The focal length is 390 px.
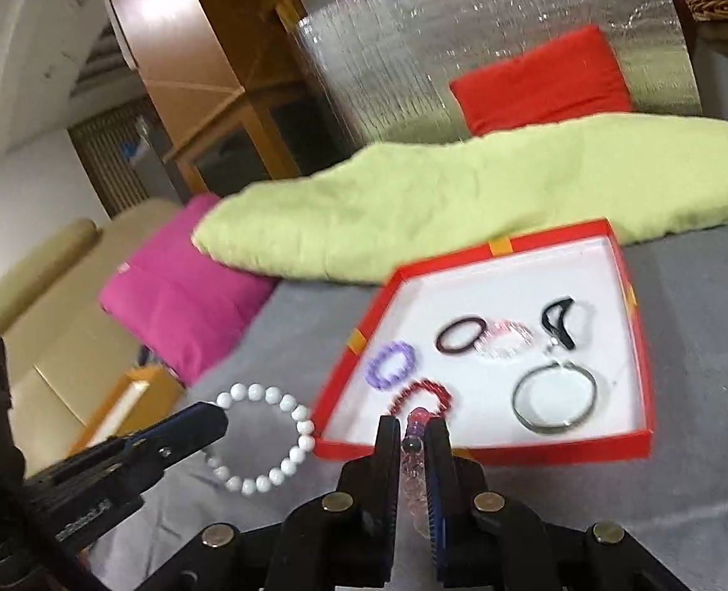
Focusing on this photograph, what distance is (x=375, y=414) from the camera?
322 mm

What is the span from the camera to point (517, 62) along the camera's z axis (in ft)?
2.401

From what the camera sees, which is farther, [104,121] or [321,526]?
[104,121]

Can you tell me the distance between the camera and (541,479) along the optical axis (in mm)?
198

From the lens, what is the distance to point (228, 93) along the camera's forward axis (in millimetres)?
920

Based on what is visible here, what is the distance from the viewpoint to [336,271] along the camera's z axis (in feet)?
1.739

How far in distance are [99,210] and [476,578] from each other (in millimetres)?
4873

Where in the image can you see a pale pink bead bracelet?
[415, 468]

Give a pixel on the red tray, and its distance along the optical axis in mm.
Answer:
[489,452], 212 mm

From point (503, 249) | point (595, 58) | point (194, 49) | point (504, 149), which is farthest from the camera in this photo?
point (194, 49)

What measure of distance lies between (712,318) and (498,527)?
292mm

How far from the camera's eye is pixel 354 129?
3.551 feet

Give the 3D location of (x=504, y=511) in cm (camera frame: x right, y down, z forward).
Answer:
(2.9, 4.5, 6.8)

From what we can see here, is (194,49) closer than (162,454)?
No

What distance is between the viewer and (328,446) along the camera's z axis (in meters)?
0.288

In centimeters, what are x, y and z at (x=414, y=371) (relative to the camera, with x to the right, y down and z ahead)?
(4.5, 6.8, 34.2)

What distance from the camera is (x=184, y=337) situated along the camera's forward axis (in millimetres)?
592

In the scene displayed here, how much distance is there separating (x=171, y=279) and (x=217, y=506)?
0.462 meters

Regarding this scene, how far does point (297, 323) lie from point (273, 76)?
81.1 centimetres
